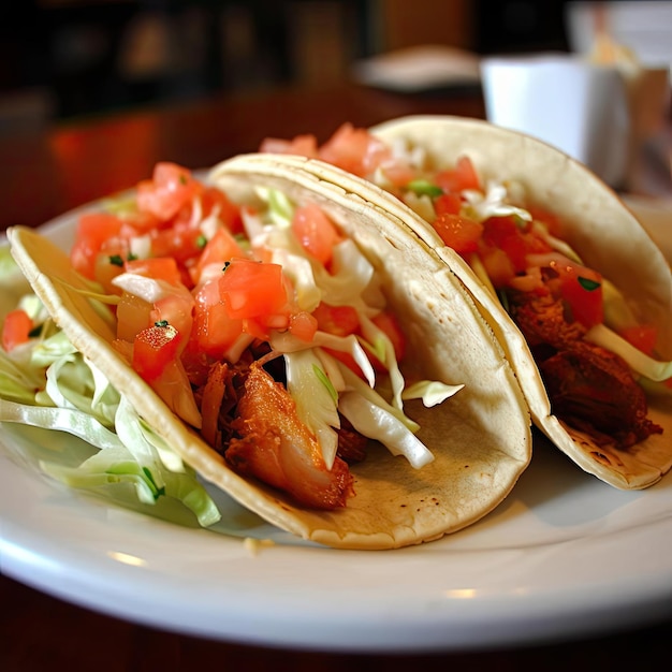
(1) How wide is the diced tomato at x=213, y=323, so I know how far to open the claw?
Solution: 12 millimetres.
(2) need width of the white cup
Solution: 65 millimetres.
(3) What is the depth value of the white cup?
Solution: 439 millimetres.
